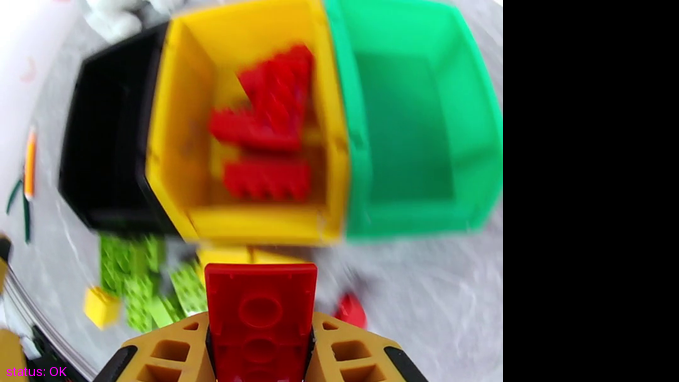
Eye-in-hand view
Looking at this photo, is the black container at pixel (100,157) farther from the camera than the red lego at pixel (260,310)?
yes
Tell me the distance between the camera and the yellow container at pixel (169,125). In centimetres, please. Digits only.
17.0
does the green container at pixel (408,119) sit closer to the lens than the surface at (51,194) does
yes
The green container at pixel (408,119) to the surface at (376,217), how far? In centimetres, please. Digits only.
10.5
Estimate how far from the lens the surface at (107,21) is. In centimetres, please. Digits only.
24.2
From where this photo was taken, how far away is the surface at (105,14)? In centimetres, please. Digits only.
23.0
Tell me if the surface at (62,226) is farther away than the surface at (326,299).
yes
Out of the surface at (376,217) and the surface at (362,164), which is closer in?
surface at (362,164)
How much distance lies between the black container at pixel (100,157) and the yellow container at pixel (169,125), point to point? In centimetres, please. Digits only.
12.7
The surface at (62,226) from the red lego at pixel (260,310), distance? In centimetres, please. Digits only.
35.2
